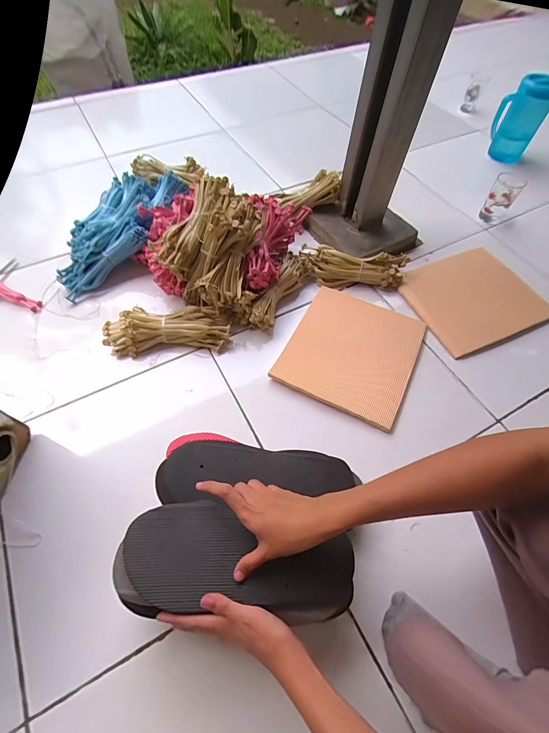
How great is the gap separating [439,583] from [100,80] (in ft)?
6.180

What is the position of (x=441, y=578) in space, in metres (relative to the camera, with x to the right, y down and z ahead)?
(0.241, 0.306, 0.485)

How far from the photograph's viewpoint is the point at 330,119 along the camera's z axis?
1.214 metres

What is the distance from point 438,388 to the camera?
62.0 centimetres

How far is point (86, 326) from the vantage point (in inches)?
27.00

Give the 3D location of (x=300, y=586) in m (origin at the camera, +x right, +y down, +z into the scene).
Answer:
(0.029, 0.242, 0.371)

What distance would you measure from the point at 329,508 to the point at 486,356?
512 mm

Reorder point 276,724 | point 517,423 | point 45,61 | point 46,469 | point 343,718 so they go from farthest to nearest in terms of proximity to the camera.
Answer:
point 45,61
point 517,423
point 46,469
point 276,724
point 343,718

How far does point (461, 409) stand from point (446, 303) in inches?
9.78

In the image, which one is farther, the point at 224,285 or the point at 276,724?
the point at 224,285

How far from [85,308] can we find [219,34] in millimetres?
1889

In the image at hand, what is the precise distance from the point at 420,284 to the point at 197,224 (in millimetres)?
486

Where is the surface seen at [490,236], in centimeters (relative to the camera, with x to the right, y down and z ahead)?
(55.0, -33.0, 85.7)

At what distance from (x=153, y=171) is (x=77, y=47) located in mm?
833

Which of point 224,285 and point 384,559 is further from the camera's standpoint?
point 224,285

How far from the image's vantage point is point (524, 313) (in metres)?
0.690

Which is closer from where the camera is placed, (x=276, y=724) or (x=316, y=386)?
(x=276, y=724)

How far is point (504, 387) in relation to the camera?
634 mm

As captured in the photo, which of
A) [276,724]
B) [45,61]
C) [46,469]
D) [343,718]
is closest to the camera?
[343,718]

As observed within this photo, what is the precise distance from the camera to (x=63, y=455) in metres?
0.558

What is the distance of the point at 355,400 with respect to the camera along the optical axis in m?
0.636

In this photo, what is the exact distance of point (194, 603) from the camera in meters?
0.359

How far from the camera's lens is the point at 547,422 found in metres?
0.603
